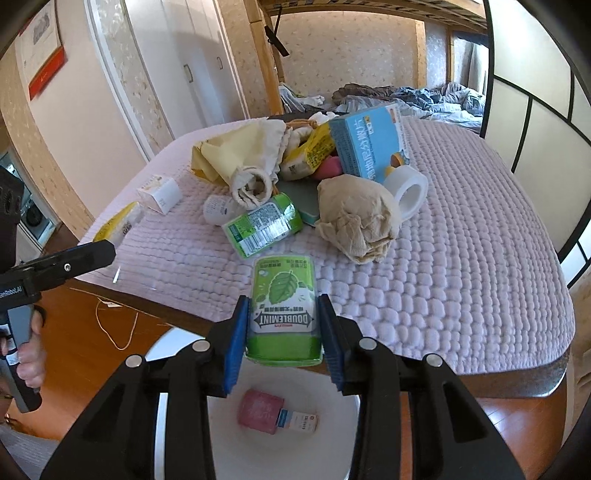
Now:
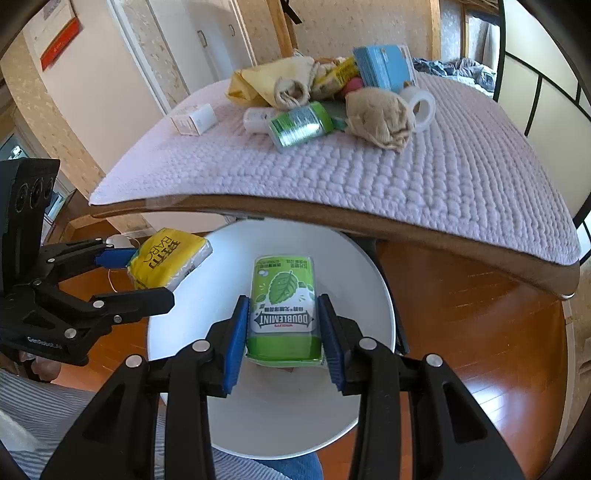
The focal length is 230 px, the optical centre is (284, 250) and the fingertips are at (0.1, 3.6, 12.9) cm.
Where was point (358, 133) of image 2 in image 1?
[330, 240]
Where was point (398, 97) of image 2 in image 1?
[382, 191]
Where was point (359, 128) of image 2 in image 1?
[330, 237]
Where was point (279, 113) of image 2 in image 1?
[238, 211]
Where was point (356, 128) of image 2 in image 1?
[327, 236]
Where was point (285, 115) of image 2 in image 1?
[244, 218]
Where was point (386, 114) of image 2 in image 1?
[364, 223]
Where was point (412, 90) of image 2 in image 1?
[401, 173]
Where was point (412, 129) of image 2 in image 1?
[396, 235]
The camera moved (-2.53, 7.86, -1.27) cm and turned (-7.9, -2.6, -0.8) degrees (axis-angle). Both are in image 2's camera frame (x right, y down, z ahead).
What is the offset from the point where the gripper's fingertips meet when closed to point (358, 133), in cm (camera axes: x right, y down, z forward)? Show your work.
Same point in image 1: (330, 240)
Lens distortion: too large to triangulate
Depth ≈ 18.8 cm
Right of the camera ≈ 6.9 cm
Down from the camera ≈ -11.0 cm
From the fingertips = (right, down, depth) − fingertips = (6.9, -11.0, 18.8) − (0.1, 3.6, 12.9) = (6.8, -14.6, 5.9) cm
If I closed now, would that point be between the fingertips? no
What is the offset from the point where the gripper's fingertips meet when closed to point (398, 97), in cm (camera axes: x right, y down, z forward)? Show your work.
Same point in image 1: (382, 191)
Lens distortion: too large to triangulate
Depth ≈ 15.6 cm
Right of the camera ≈ 10.5 cm
Down from the camera ≈ -14.0 cm
From the fingertips = (right, down, depth) − fingertips = (10.5, -14.0, 15.6) − (0.1, 3.6, 12.9) = (10.4, -17.6, 2.7) cm
If I closed now, would that point be between the fingertips? no
